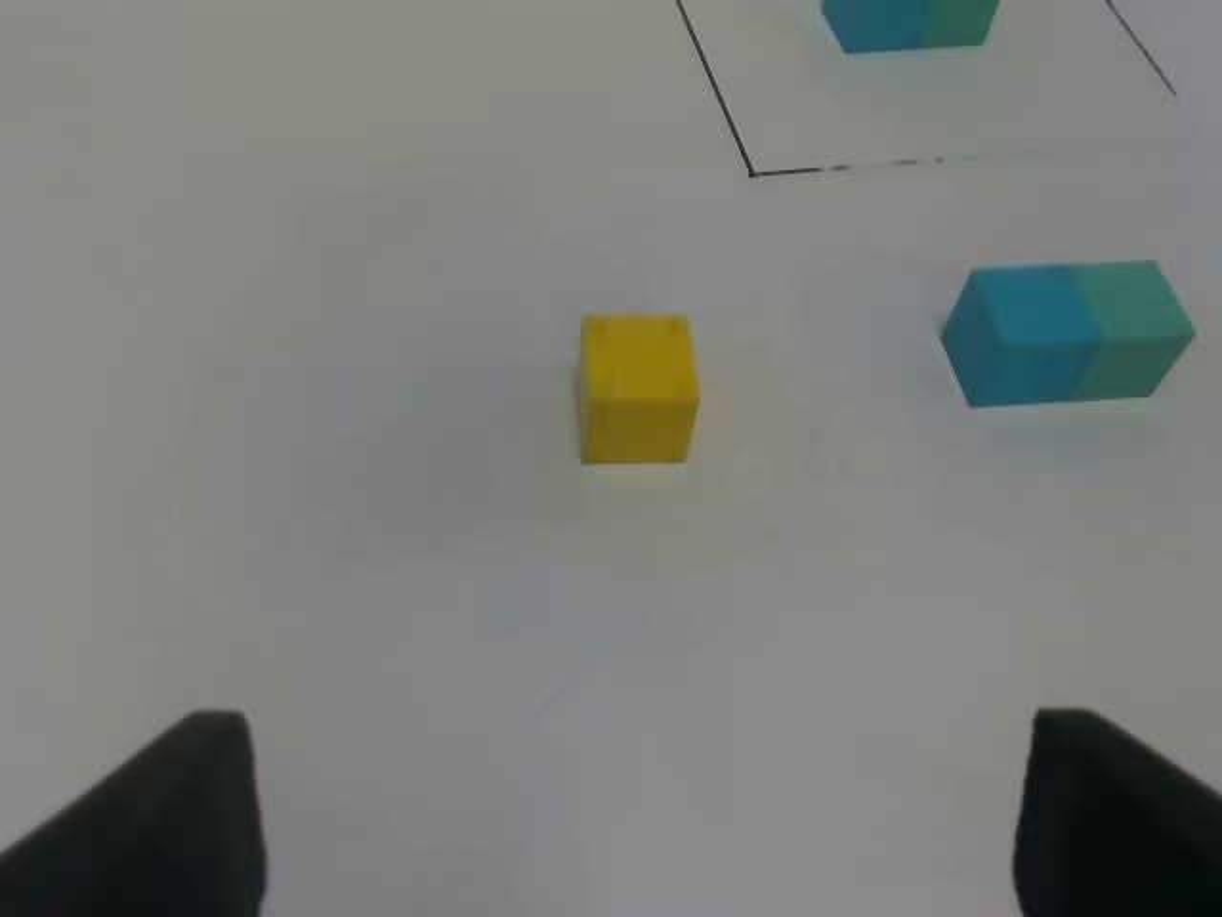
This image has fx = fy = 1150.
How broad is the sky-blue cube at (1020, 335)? Approx. 6.2 centimetres
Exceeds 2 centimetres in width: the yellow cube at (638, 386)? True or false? True
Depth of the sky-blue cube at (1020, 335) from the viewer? Approx. 44.8 centimetres
